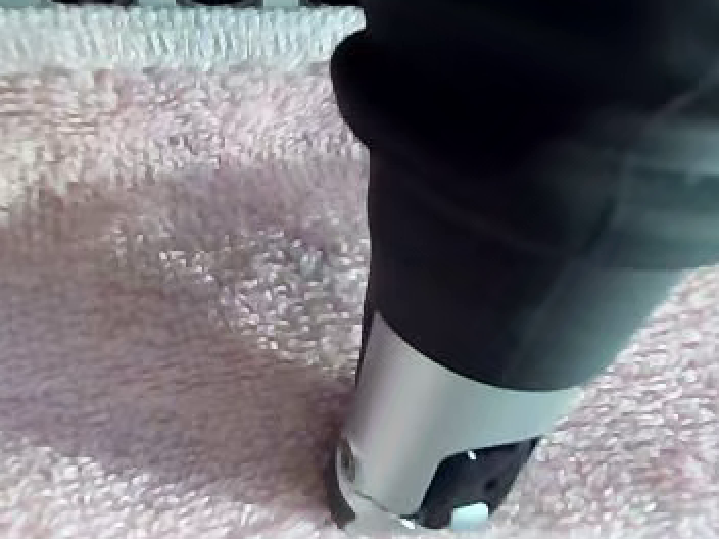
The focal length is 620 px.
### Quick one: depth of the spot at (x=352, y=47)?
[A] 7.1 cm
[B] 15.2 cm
[A] 7.1 cm

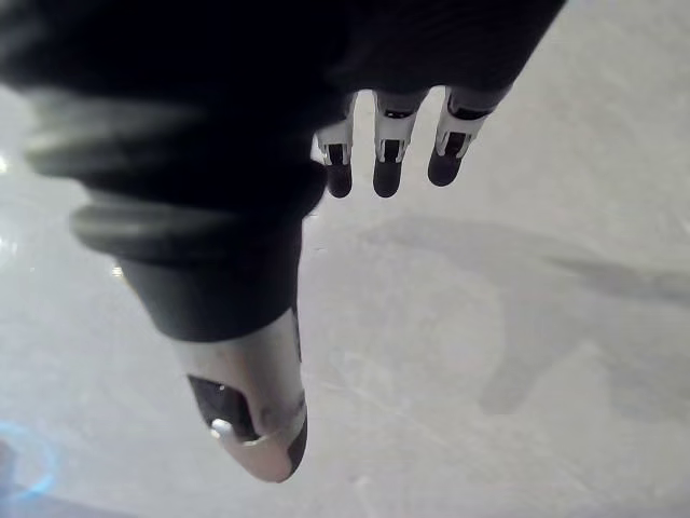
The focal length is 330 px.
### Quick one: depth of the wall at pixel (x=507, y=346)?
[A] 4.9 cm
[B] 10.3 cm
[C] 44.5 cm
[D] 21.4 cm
[D] 21.4 cm

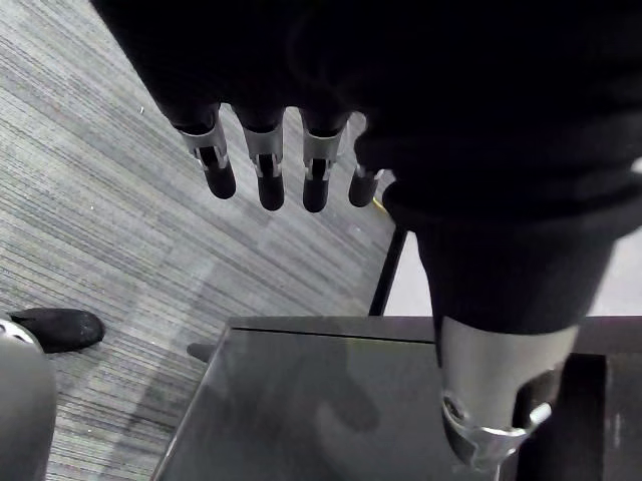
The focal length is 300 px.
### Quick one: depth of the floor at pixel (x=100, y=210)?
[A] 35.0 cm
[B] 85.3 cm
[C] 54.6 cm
[C] 54.6 cm

